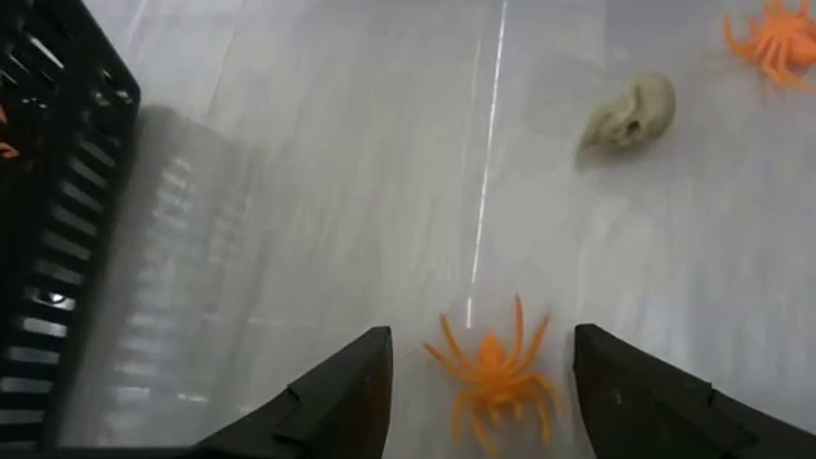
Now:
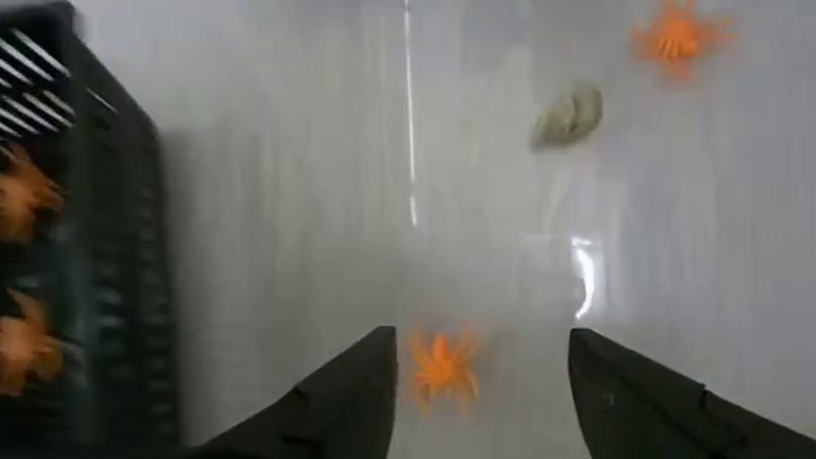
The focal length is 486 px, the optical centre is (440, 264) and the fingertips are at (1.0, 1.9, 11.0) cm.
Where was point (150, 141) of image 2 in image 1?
[127, 96]
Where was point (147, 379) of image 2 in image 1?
[4, 374]
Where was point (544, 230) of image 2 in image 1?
[582, 264]
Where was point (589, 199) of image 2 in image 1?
[650, 225]
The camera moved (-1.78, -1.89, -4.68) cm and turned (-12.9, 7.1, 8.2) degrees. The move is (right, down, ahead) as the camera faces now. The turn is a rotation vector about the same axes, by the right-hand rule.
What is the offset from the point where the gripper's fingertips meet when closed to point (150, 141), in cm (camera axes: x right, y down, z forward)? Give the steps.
In image 1: (127, 96)
Lens distortion: small
Without the rotation = (127, 96) rotated by (12.9, -7.1, -8.2) degrees = (-43, -1)
Parallax in x = -43 - 150 = -193 px
Pixels from centre = -43 - 440 = -483 px
Depth = (focal length * move right - pixels from centre * move ahead) / parallax = (486 * (-1.78) - (-483) * (-4.68)) / (-193) = (-865.08 - 2260.44) / (-193) = -3125.52 / (-193) = 16.2 cm
Right of the camera: about -9.8 cm
Down from the camera: about -4.2 cm
Offset = (right, down, depth) - fingertips = (-9.8, -4.2, 16.2) - (1.0, 1.9, 11.0) = (-10.8, -6.1, 5.2) cm
Would closing now pinch that exact spot? no
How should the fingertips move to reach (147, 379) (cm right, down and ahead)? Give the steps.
In image 1: (4, 374)
Lens distortion: small
Without the rotation = (4, 374) rotated by (12.9, -7.1, -8.2) degrees = (-81, 340)
Parallax in x = -81 - 147 = -228 px
Pixels from centre = -81 - 440 = -521 px
Depth = (focal length * move right - pixels from centre * move ahead) / parallax = (486 * (-1.78) - (-521) * (-4.68)) / (-228) = (-865.08 - 2438.28) / (-228) = -3303.36 / (-228) = 14.5 cm
Right of the camera: about -8.9 cm
Down from the camera: about 3.5 cm
Offset = (right, down, depth) - fingertips = (-8.9, 3.5, 14.5) - (1.0, 1.9, 11.0) = (-9.9, 1.6, 3.5) cm
Would closing now pinch that exact spot? no
